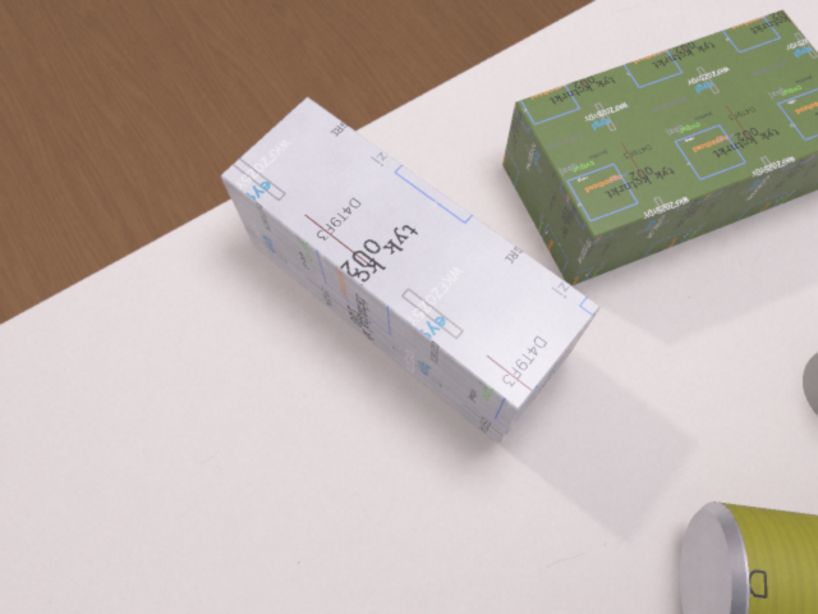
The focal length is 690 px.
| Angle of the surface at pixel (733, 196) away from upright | 0° |
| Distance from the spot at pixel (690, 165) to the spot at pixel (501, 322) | 14 cm |
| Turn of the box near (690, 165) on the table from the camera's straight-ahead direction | 69° |
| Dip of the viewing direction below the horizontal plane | 68° |
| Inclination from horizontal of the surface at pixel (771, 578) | 2° |
